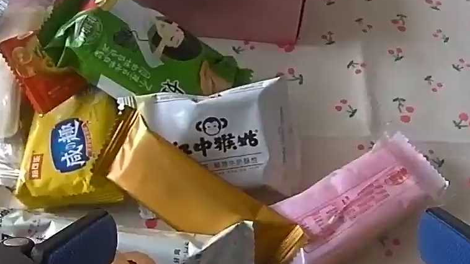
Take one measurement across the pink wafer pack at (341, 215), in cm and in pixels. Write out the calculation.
Physical size ≈ 3.8 cm
Edge pixels: (316, 183), (365, 245)
Size in pixels = √((365 - 316)² + (245 - 183)²) = 79 px
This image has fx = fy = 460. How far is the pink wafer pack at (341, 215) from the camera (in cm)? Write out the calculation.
Distance from the camera = focal length · physical size / size in pixels = 460 · 3.8 / 79 = 22.1 cm
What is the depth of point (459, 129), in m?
0.273
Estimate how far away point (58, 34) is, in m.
0.220
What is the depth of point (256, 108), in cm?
22.5
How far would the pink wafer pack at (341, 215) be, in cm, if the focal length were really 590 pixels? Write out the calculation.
Distance from the camera = focal length · physical size / size in pixels = 590 · 3.8 / 79 = 28.4 cm
